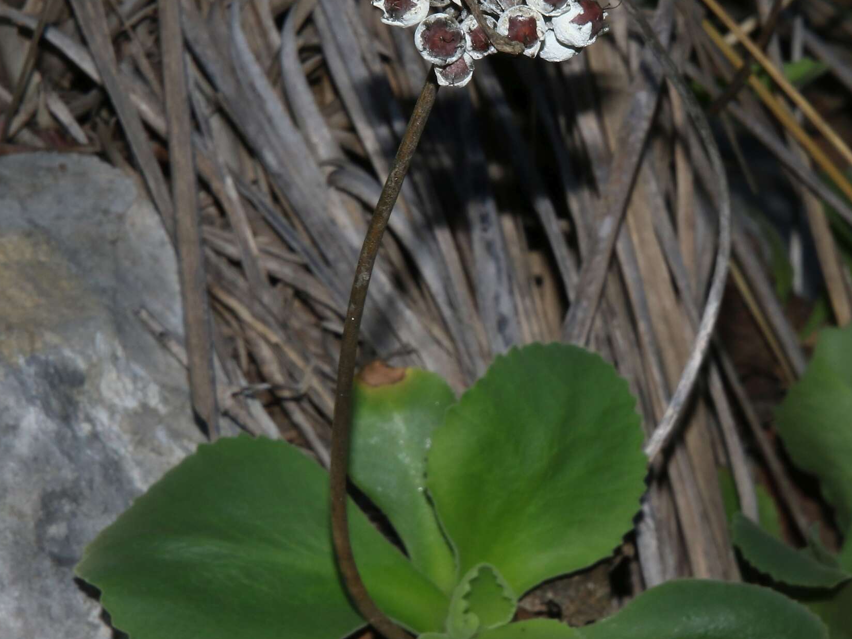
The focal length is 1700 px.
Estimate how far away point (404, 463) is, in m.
0.25
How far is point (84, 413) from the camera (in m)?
0.24
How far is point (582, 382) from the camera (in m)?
0.23
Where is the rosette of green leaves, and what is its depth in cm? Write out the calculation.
Pixel: (457, 556)
Opposite edges: (130, 508), (821, 625)
Span in pixels = √((821 − 130)² + (625 − 508)²) = 701 px
True span ≈ 9.7 cm
Depth = focal length × true span / span in pixels = 1700 × 9.7 / 701 = 23.5 cm
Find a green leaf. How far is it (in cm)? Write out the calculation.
Pixel: (244, 566)
Opposite edges: (85, 553), (446, 601)
Span in pixels = √((446 − 85)² + (601 − 553)²) = 364 px
True span ≈ 4.9 cm
Depth = focal length × true span / span in pixels = 1700 × 4.9 / 364 = 22.9 cm
